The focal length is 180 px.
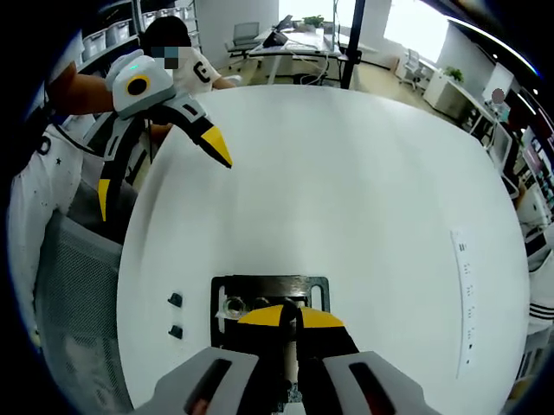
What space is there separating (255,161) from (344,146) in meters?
0.163

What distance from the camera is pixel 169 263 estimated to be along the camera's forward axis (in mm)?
210

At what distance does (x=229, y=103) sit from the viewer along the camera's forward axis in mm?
378

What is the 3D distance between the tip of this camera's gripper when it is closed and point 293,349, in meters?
0.078

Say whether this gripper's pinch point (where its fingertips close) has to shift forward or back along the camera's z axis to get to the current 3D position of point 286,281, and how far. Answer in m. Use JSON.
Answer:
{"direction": "forward", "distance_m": 0.039}

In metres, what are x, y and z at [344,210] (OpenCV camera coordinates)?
(0.084, -0.011, 0.250)

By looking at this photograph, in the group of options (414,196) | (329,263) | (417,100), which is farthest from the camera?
(417,100)

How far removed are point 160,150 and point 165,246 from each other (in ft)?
0.746

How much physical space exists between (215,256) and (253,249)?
0.049 m

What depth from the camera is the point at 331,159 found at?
0.292 m

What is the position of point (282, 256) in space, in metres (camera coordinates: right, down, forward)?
(-0.004, 0.046, 0.220)

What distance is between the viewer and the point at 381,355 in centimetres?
16.1

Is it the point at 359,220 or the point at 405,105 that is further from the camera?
the point at 405,105

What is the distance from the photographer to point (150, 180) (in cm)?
27.3

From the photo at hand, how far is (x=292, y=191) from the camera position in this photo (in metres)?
0.261

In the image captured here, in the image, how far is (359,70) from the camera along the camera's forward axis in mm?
2349

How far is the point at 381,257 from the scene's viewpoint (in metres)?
0.220

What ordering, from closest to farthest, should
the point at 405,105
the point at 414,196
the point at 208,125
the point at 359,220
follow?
the point at 208,125 < the point at 359,220 < the point at 414,196 < the point at 405,105

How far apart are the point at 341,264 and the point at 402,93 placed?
10.999 ft

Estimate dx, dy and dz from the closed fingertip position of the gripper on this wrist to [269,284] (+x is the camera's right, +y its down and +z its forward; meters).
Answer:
(-0.019, 0.000, 0.037)

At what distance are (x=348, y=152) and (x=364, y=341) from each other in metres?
0.299

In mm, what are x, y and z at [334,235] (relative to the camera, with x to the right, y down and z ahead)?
(64, 22, 233)

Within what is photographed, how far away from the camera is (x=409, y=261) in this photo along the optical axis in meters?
0.216

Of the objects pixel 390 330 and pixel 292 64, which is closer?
pixel 390 330

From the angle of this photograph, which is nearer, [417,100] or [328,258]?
[328,258]

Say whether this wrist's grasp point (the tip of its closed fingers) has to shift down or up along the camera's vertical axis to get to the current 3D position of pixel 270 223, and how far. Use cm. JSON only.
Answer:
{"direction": "up", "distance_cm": 5.5}

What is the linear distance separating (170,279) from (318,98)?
0.492 m
